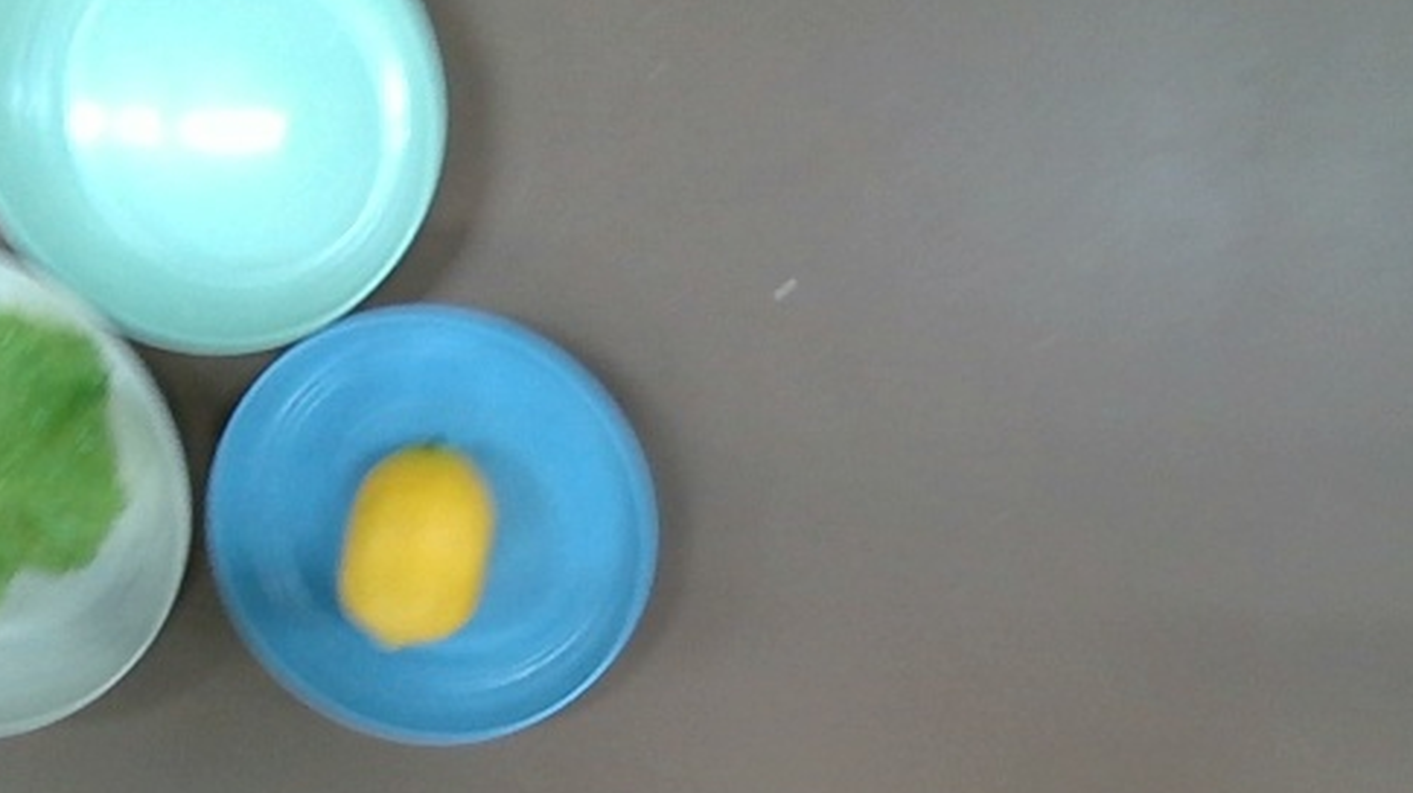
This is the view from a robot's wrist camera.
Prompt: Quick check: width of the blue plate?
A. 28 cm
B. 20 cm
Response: B. 20 cm

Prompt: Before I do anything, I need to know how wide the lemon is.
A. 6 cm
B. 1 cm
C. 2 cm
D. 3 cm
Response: A. 6 cm

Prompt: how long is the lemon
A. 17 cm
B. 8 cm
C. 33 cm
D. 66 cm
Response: B. 8 cm

